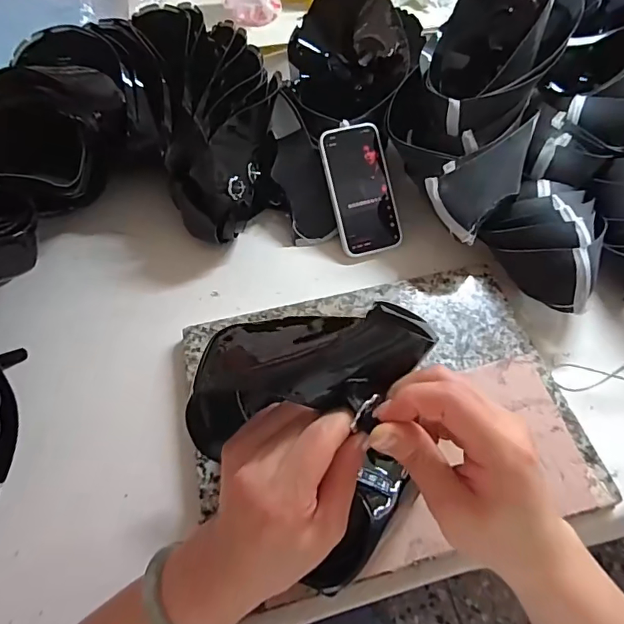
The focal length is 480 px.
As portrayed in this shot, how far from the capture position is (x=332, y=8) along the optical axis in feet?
2.08

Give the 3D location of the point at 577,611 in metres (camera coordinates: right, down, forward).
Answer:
(0.137, 0.149, 0.264)

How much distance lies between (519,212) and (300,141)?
289 mm

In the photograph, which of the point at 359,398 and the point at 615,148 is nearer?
the point at 359,398

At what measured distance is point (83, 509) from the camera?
47.8 centimetres

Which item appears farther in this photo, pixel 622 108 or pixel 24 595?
pixel 622 108

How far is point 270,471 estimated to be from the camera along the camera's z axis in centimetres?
26.1

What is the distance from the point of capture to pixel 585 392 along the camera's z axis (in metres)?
0.54

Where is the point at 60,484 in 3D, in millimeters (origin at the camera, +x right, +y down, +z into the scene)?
(-244, 161, 485)

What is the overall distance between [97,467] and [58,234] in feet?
1.05

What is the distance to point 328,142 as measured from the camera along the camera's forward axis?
0.59 meters

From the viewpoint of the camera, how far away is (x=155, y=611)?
0.975 feet

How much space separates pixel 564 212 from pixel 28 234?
580 mm

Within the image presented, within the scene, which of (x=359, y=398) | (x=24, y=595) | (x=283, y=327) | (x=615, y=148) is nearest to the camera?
(x=359, y=398)

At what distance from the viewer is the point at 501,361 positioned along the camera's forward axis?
0.53m

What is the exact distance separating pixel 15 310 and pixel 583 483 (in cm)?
63.9

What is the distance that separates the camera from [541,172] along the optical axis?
56.5cm

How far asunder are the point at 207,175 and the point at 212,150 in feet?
0.10

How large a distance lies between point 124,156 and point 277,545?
547 mm

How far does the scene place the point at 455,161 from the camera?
527mm

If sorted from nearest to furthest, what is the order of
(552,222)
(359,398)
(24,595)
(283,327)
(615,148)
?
(359,398) < (283,327) < (24,595) < (552,222) < (615,148)

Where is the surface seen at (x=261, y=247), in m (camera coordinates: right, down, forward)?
(-0.067, -0.093, 0.630)

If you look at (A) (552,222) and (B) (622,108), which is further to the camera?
(B) (622,108)
